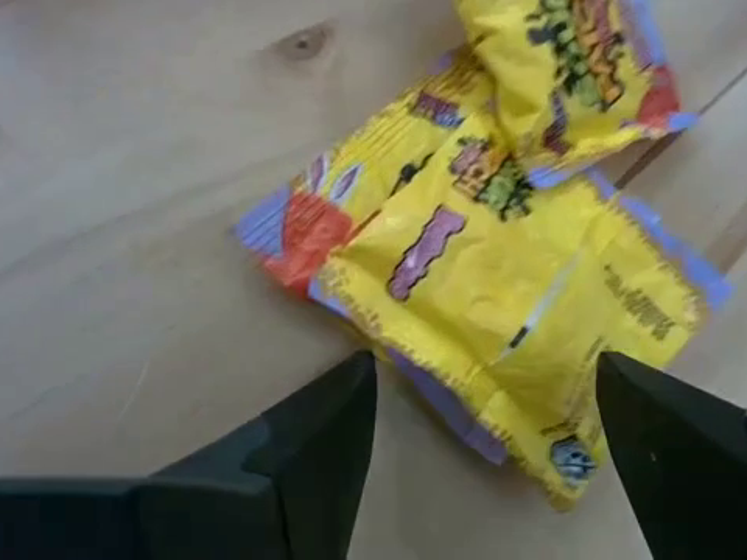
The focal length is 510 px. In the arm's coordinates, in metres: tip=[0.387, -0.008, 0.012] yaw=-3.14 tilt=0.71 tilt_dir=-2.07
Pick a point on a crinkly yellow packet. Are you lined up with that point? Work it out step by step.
Crinkly yellow packet: pixel (503, 279)
Where the gripper would land if it went straight down: (489, 372)
Error right in the picture ≈ 0.002 m
Error up in the picture ≈ 0.021 m
Picture right, in the arm's axes = (cos(yaw), sin(yaw)) = (cos(-3.14), sin(-3.14)) = (-1.000, -0.002)
Picture up, in the arm's axes = (-sin(yaw), cos(yaw)) = (0.002, -1.000)
Move = error right × picture right + error up × picture up = 0.002 × (-1.000, -0.002) + 0.021 × (0.002, -1.000) = (-0.002, -0.021) m
Goal = tip + move = (0.387, -0.008) + (-0.002, -0.021) = (0.385, -0.029) m
Distance to move = √((-0.002)² + (-0.021)²) = 0.021 m
Lined up (within 0.02 m)? 0.021 ≥ 0.02, so no
